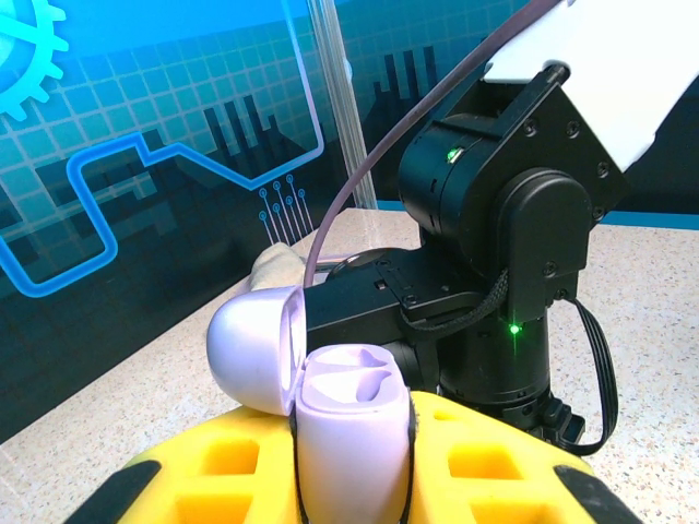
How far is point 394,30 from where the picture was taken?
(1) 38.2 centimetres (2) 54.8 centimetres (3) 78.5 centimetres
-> 3
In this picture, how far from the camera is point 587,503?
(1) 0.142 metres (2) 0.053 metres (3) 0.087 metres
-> 2
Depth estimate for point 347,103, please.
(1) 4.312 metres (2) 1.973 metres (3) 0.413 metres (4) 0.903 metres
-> 4
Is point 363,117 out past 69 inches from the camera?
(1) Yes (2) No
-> 2
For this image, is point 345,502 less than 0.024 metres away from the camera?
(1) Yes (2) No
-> 2
